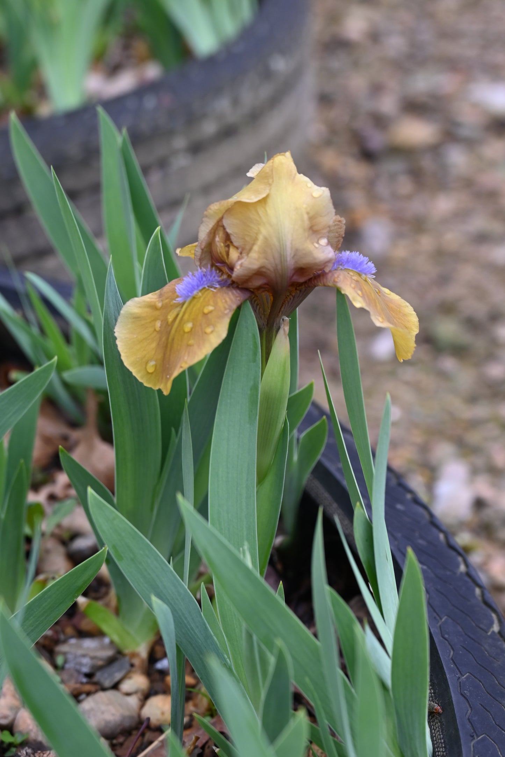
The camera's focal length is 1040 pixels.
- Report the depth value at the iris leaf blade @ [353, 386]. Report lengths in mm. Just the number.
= 282
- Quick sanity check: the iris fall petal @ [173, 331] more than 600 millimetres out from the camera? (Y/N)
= N
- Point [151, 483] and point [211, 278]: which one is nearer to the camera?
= point [211, 278]
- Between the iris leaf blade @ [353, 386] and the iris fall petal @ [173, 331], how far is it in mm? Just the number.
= 52
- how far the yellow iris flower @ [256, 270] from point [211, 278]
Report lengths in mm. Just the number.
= 14
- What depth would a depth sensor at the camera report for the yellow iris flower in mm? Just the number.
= 267
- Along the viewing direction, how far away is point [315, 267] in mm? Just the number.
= 271
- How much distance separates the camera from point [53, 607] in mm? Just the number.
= 270
